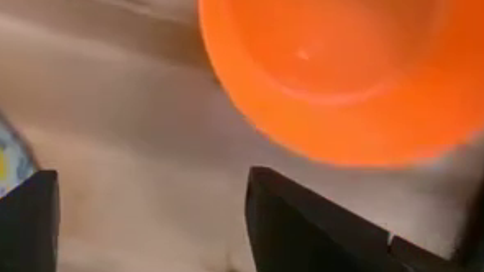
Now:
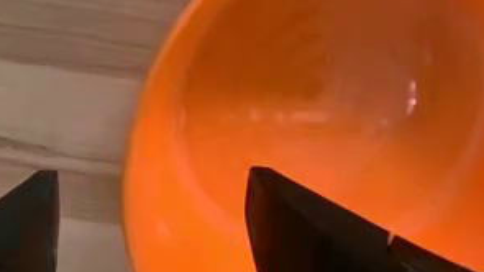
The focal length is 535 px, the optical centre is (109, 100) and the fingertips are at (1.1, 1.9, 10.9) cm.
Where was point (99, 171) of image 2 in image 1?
[180, 22]
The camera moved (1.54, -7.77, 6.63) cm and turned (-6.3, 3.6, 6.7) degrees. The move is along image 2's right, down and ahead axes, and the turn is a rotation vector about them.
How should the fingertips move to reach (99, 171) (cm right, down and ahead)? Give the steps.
Match in image 1: (180, 22)
Lens distortion: small
Corrected for the turn = (180, 22) rotated by (6.3, -3.6, -6.7) degrees = (134, -45)
Parallax in y = -45 - 171 = -216 px
Pixels from centre = -45 - 100 = -145 px
Depth = (focal length * move down - pixels from centre * move ahead) / parallax = (535 * (-7.77) - (-145) * 6.63) / (-216) = (-4156.95 - (-961.35)) / (-216) = -3195.6 / (-216) = 14.8 cm
Right of the camera = (x - centre x) * depth / focal length = (99 - 109) * 14.8 / 535 = -0.3 cm
Down from the camera = (y - centre y) * depth / focal length = (171 - 100) * 14.8 / 535 = 2.0 cm
From the fingertips = (right, down, depth) - fingertips = (-0.3, 2.0, 14.8) - (1.1, 1.9, 10.9) = (-1.4, 0.1, 3.9) cm
Between the fingers? no
